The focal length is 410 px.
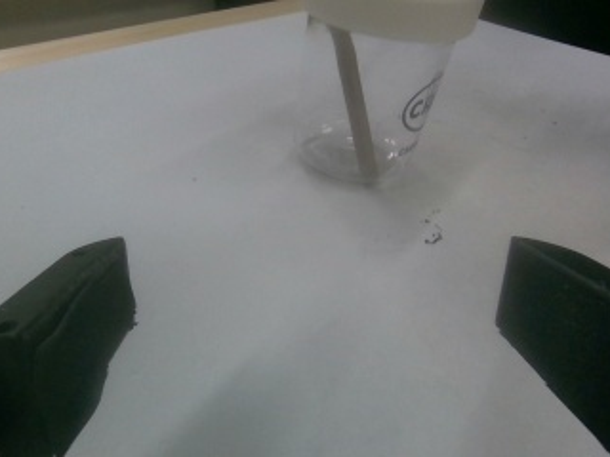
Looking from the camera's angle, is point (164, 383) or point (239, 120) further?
point (239, 120)

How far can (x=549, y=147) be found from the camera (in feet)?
1.001

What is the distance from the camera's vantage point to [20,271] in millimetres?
159

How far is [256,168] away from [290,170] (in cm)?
2.0

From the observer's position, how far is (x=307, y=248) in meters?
0.194

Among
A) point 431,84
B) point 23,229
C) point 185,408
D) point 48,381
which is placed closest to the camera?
point 48,381

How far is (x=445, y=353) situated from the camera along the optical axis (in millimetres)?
164

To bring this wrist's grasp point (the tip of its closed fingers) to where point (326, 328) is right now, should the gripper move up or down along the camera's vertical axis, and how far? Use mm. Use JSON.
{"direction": "down", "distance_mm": 33}

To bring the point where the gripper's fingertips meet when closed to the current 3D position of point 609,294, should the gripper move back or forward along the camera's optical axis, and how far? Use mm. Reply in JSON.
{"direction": "back", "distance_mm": 42}

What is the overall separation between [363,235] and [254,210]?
0.182 ft

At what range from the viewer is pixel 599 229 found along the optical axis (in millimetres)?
240

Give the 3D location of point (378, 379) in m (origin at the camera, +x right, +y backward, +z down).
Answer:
(0.026, -0.151, 0.055)

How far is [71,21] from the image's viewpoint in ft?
4.325

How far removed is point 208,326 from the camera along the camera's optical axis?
0.156 m

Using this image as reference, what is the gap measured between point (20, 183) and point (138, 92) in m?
0.117

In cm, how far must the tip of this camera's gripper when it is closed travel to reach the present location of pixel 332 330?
6.1

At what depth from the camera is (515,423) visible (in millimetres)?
148

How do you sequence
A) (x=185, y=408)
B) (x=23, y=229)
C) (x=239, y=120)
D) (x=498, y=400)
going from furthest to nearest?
(x=239, y=120)
(x=23, y=229)
(x=498, y=400)
(x=185, y=408)

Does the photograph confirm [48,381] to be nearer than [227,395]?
Yes

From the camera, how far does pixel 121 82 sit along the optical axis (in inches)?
11.46

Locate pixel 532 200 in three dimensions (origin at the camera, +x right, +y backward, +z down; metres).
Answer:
(0.132, -0.252, -0.016)

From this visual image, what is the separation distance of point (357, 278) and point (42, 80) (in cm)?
26.2

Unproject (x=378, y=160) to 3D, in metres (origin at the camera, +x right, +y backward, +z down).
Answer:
(0.040, -0.230, -0.037)

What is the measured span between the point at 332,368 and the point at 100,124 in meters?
0.204

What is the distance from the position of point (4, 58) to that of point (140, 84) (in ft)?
0.537

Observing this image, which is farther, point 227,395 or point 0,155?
point 0,155

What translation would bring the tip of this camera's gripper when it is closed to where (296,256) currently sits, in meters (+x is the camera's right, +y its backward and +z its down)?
(-0.006, -0.077, 0.006)
